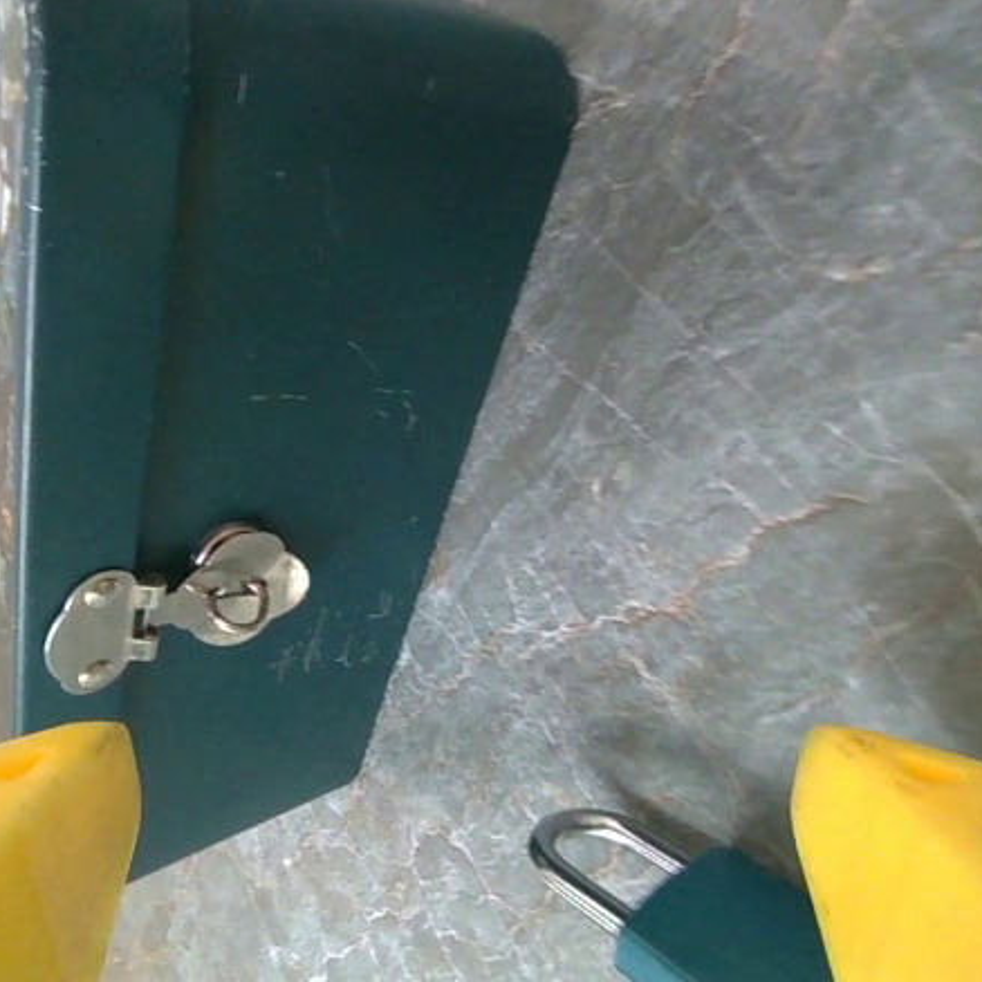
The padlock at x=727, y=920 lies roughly 0.05 m from the fingertips.
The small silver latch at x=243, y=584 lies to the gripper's left.
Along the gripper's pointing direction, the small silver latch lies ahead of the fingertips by 0.04 m.
